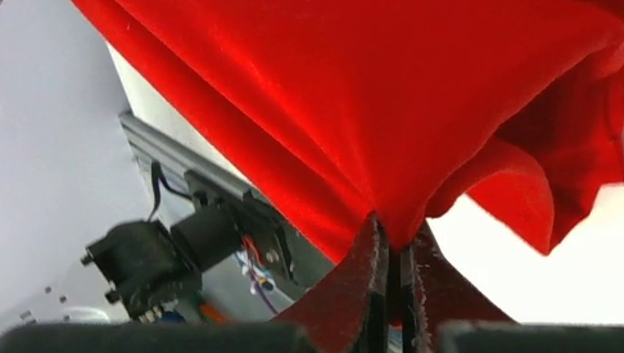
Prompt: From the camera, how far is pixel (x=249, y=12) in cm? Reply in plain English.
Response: Around 17.5 centimetres.

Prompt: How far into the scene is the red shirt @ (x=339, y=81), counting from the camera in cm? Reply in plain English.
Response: Close to 15.4 centimetres.

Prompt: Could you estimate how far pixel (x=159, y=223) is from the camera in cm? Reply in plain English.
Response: 61.2 centimetres.

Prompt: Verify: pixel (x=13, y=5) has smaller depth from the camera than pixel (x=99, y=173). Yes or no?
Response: yes

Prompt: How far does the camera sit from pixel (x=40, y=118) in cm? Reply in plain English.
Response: It's about 79.9 centimetres away.

